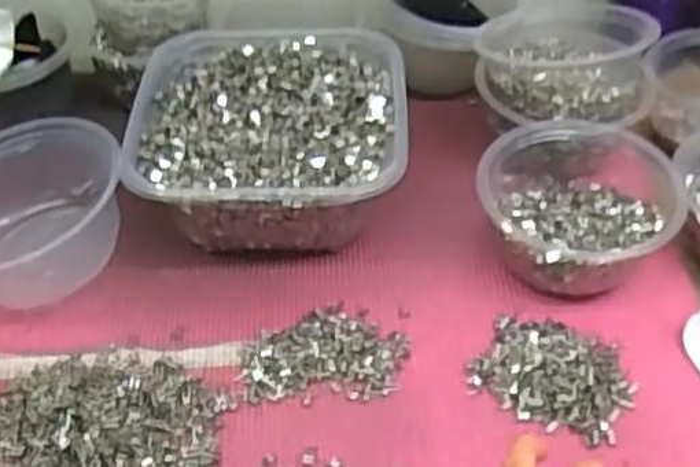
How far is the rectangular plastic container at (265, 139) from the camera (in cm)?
58.4
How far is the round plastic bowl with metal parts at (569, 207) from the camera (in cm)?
53.1
